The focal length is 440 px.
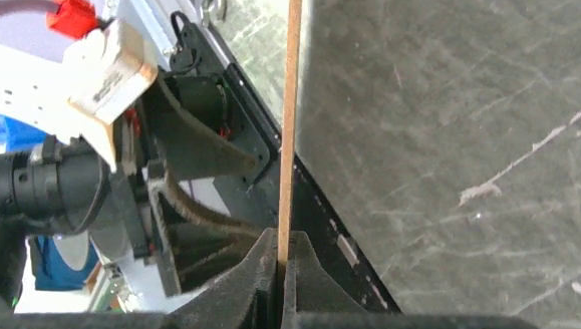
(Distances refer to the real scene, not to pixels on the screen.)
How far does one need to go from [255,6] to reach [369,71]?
0.506 ft

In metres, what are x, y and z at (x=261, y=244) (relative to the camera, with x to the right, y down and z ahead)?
(-0.008, 0.023, 0.125)

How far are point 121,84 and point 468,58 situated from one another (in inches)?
8.50

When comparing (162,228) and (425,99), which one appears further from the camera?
(425,99)

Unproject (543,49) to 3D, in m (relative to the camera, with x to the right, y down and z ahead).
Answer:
(0.151, -0.068, 0.256)

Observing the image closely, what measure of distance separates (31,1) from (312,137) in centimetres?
24.5

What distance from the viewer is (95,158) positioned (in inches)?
10.60

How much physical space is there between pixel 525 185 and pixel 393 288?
14.3 cm

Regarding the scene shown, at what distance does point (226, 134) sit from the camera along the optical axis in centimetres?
47.9

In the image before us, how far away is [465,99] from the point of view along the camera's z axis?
0.295 m

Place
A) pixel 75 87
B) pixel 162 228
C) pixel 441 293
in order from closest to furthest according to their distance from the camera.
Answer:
pixel 75 87 < pixel 162 228 < pixel 441 293

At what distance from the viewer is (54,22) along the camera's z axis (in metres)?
0.229

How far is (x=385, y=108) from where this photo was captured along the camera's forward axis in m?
0.342

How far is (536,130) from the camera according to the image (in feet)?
0.876

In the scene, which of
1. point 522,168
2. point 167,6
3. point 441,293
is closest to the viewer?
point 522,168

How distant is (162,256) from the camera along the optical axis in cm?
26.0

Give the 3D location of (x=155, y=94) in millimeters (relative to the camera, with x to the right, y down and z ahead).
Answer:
(-96, -50, 315)

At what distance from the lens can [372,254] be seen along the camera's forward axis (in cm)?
37.6

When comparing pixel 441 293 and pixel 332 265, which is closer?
pixel 441 293

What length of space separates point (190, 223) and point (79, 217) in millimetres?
73

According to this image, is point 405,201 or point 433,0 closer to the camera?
point 433,0

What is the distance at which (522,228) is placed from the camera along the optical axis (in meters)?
0.281

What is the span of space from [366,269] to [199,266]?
0.165 meters
